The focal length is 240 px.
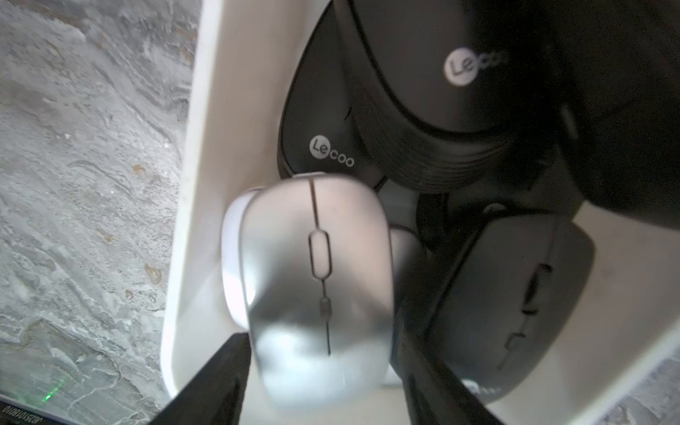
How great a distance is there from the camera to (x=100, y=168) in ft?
0.525

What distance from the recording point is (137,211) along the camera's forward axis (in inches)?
6.53

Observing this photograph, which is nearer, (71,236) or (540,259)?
(540,259)

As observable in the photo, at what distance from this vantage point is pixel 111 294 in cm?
19.2

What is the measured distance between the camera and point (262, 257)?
0.283 feet

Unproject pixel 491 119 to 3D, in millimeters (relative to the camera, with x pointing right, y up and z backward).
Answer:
(48, 24, -68)

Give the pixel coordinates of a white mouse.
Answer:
(232, 257)

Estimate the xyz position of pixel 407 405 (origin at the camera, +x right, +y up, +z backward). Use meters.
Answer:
(0.031, -0.068, -0.089)

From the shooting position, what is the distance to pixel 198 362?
0.375 ft

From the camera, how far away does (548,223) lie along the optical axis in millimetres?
77

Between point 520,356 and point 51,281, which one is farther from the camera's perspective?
point 51,281

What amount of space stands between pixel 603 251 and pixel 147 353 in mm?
302

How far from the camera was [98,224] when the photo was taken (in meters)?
0.174

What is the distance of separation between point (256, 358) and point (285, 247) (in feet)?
0.146

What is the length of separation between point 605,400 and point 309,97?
148 mm

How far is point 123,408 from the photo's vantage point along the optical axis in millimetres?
235

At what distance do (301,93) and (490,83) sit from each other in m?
0.067

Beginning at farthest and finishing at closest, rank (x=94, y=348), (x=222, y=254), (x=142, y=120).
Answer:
(x=94, y=348)
(x=142, y=120)
(x=222, y=254)
